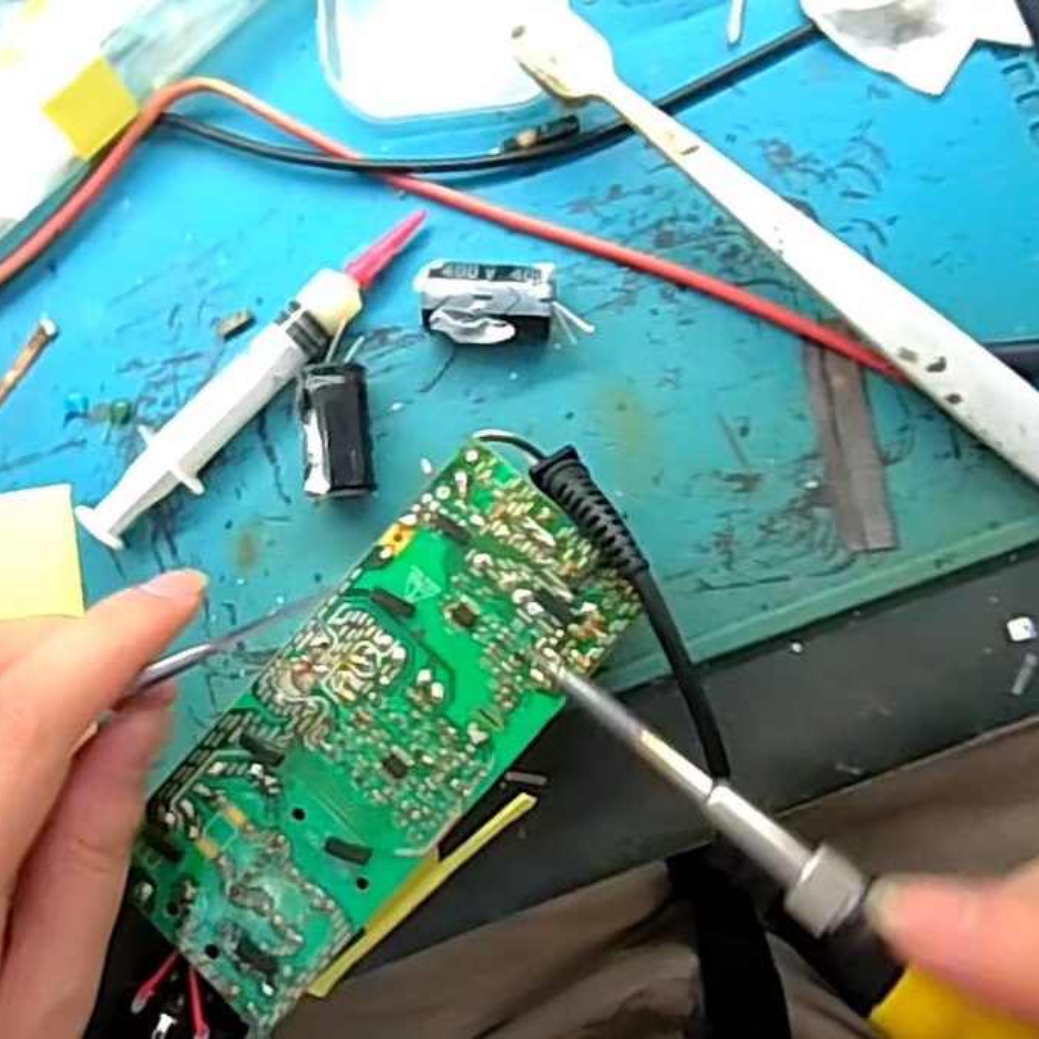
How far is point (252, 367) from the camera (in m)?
0.24
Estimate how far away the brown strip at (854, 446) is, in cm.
23.7
